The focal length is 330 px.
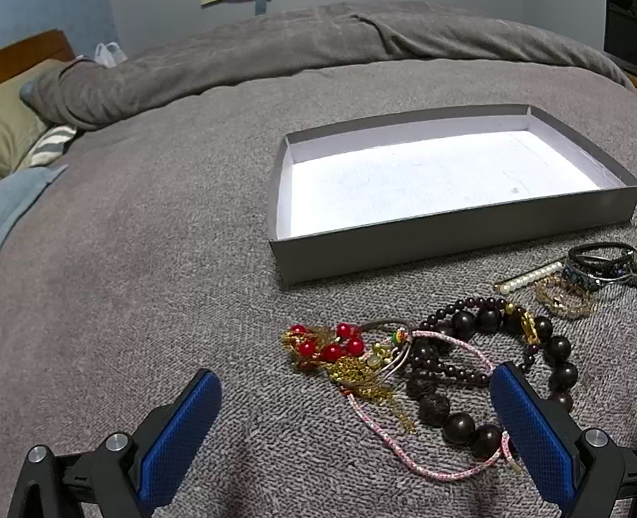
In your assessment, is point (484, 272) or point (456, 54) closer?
point (484, 272)

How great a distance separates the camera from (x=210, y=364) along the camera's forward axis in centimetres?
17.6

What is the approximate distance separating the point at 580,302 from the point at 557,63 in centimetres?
85.7

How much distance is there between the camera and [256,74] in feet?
2.322

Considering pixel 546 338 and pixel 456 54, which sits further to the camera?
pixel 456 54

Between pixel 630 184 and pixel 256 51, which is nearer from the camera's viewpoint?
pixel 630 184

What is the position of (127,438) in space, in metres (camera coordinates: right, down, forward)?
(-0.052, 0.045, 0.068)

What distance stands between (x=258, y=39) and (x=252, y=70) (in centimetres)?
12.4

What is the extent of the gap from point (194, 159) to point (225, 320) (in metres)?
0.301

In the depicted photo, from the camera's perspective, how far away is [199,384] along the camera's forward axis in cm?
10.1

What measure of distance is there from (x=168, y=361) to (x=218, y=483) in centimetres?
8.0

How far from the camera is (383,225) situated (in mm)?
182

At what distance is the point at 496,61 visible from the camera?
62.3 cm

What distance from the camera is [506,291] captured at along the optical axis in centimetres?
17.1

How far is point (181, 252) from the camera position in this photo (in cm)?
27.2

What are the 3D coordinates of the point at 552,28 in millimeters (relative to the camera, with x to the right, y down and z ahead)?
(1466, -1570, 1382)

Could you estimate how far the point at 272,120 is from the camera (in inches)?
18.36

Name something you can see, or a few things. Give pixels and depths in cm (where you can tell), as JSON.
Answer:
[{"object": "folded grey duvet", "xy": [301, 48], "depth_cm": 68.5}, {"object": "pearl clip", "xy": [524, 281], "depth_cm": 17.2}, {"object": "pink cord", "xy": [396, 446]}, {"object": "shallow grey box", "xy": [453, 238], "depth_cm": 19.0}]
